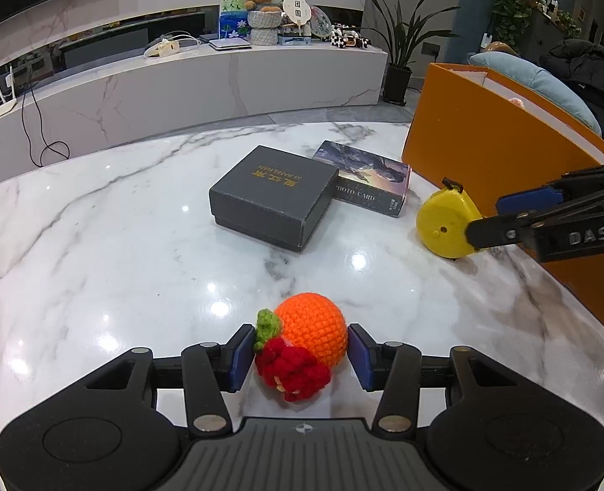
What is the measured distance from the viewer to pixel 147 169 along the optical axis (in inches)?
10.99

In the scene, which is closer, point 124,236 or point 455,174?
point 124,236

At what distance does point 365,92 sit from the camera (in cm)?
143.6

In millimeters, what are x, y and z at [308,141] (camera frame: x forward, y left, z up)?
(336, -7, 115)

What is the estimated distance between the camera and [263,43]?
1.133 meters

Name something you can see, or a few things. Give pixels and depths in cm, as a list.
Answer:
- tape measure (441, 223): 21.5 cm
- marble table (113, 249): 20.8 cm
- dark grey box (272, 198): 20.7 cm
- photo card box (370, 181): 25.2 cm

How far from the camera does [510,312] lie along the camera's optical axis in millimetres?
199

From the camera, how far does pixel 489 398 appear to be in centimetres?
6.0

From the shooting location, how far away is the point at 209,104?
114.1cm

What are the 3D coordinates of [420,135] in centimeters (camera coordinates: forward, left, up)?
(28.8, -11.8, 11.2)

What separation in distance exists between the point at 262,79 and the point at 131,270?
119.9 centimetres

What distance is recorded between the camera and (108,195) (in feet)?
0.820

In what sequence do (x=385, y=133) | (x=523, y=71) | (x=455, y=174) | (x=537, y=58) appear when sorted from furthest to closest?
(x=537, y=58), (x=523, y=71), (x=385, y=133), (x=455, y=174)

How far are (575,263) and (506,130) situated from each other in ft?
0.448

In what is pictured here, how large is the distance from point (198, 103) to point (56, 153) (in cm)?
61.9

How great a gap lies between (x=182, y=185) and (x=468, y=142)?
26.3 cm

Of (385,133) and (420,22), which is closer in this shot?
(385,133)

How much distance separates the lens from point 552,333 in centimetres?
18.6
